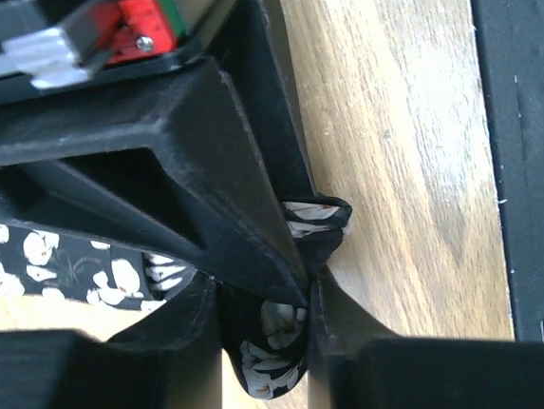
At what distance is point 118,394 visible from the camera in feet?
0.162

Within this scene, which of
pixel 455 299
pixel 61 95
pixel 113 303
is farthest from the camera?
pixel 113 303

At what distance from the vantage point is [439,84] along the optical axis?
0.402ft

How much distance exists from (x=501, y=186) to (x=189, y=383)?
12.2 centimetres

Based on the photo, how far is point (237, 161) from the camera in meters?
0.068

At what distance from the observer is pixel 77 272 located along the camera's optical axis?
0.168 meters

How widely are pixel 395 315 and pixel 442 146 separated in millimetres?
73

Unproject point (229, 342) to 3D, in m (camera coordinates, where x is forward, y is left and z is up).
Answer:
(0.111, 0.013, -0.042)

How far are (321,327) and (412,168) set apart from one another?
0.080 m

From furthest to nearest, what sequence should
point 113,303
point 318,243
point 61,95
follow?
1. point 113,303
2. point 318,243
3. point 61,95

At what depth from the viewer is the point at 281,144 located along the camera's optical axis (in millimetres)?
107

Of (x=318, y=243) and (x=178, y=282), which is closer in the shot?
(x=318, y=243)

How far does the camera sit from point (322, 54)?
0.127m

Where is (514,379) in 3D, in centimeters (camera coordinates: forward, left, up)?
(2.9, -2.0, -1.4)

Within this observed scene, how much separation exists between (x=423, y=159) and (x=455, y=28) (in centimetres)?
4.3

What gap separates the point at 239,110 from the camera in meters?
0.069

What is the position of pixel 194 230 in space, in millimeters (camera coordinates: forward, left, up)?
(91, 19, -6)

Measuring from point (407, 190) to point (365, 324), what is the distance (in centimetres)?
7.3

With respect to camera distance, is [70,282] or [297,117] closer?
[297,117]

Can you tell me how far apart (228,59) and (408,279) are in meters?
0.109

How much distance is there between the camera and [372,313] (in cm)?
15.7

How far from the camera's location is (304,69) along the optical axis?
0.129m

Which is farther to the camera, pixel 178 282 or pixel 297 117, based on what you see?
pixel 178 282
